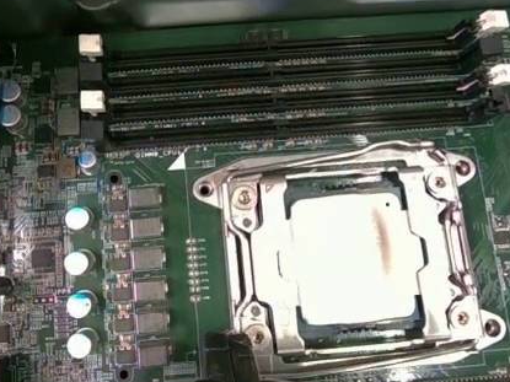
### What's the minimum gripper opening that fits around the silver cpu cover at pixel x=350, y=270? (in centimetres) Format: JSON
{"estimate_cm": 8.2}

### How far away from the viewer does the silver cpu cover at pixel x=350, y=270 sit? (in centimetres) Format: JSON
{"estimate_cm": 16.1}

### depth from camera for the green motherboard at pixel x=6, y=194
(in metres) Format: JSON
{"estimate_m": 0.172}

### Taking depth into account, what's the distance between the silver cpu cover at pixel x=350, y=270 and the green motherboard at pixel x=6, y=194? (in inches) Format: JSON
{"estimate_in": 4.8}

